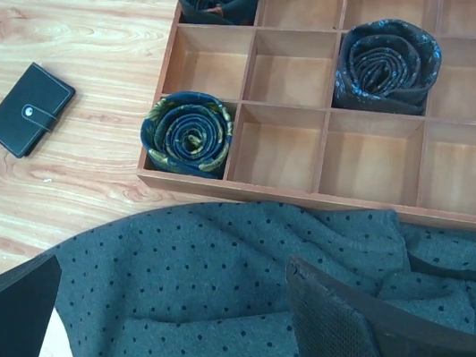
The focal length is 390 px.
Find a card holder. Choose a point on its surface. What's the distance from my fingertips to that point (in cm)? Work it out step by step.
Where the fingertips would meet: pixel (167, 263), depth: about 14.9 cm
Card holder: pixel (23, 118), depth: about 46.3 cm
Forward = object depth - fingertip depth = 46.3 - 14.9 = 31.4 cm
Right of the fingertips: about -18.6 cm
Down from the fingertips: about -13.3 cm
Distance = sqrt(forward^2 + right^2 + down^2) = sqrt(31.4^2 + (-18.6)^2 + (-13.3)^2) = 38.8 cm
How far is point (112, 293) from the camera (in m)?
0.380
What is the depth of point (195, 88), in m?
0.439
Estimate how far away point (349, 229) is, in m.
0.342
